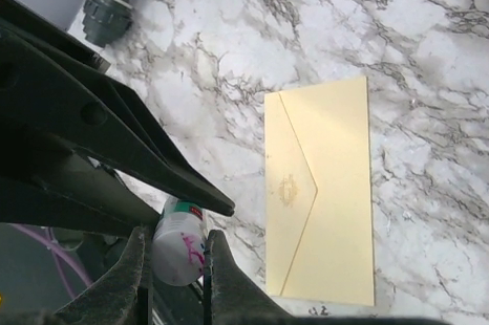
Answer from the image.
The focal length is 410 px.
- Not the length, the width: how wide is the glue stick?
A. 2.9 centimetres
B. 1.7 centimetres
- B
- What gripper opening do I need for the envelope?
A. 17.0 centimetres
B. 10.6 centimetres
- B
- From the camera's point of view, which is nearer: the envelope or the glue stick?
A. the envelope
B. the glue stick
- B
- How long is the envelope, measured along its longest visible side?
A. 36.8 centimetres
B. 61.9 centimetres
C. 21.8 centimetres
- C
